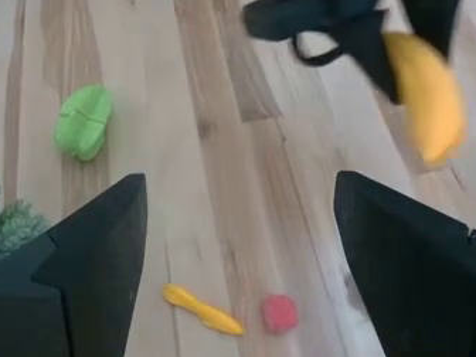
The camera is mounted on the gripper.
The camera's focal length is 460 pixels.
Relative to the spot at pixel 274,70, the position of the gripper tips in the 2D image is lower.
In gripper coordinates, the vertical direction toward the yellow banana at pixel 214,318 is down.
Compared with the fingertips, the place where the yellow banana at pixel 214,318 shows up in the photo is lower.
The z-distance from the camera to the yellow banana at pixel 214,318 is 0.353 m.
